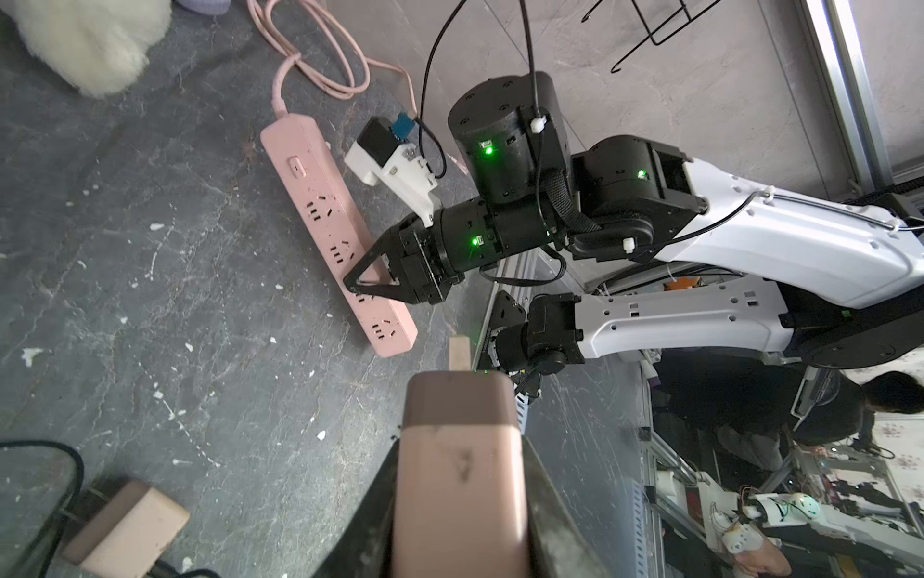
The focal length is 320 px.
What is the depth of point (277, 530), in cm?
26.7
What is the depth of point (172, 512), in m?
0.214
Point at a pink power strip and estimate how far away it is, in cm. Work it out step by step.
Pixel: (293, 141)
Edges: (318, 248), (365, 223)
Span in pixels = √((365 - 318)² + (248 - 223)²) = 53 px
Actual span ≈ 4.8 cm
Distance = focal length × actual span / span in pixels = 320 × 4.8 / 53 = 29.0 cm
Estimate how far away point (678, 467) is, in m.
0.779
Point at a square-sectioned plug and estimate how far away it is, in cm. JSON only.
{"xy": [126, 536], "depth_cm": 19.9}
